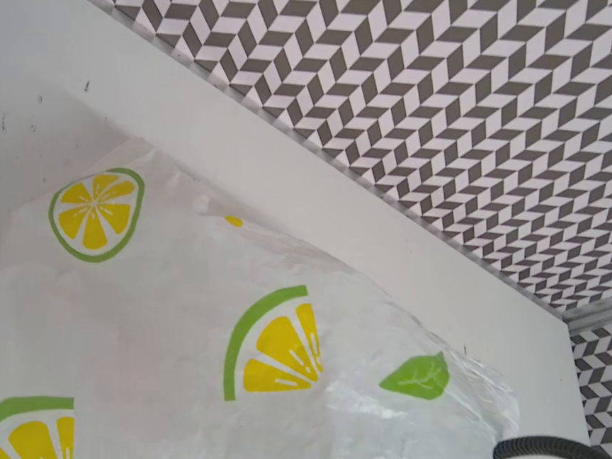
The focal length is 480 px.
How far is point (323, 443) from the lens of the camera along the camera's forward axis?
214 mm

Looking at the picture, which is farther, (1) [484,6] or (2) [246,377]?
(1) [484,6]

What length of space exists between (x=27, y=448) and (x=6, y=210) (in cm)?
22.6

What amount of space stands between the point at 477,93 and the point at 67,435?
558mm

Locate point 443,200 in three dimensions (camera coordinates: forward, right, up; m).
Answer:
(0.741, 0.187, 0.034)

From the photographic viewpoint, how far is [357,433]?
0.722 ft

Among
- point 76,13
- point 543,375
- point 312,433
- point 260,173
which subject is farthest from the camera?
point 543,375

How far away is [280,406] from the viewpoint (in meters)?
0.218

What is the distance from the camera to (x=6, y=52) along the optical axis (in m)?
0.403

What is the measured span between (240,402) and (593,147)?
601 millimetres

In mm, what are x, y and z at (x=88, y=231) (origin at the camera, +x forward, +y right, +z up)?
(244, -118, -1)

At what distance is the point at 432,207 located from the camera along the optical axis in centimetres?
74.7

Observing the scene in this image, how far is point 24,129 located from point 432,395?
14.73 inches

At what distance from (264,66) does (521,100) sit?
293 mm

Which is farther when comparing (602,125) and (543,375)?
(543,375)

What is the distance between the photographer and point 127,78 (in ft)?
1.589

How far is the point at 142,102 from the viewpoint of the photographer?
0.484m

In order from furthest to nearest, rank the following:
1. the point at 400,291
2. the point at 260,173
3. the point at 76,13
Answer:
the point at 400,291 → the point at 260,173 → the point at 76,13

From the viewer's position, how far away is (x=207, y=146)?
0.515 m

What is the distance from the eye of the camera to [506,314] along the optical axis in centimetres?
84.1

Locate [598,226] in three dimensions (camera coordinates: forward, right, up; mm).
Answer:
(775, 403, -1)

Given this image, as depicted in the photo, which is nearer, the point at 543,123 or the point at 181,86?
the point at 181,86

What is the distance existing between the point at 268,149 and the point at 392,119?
159mm
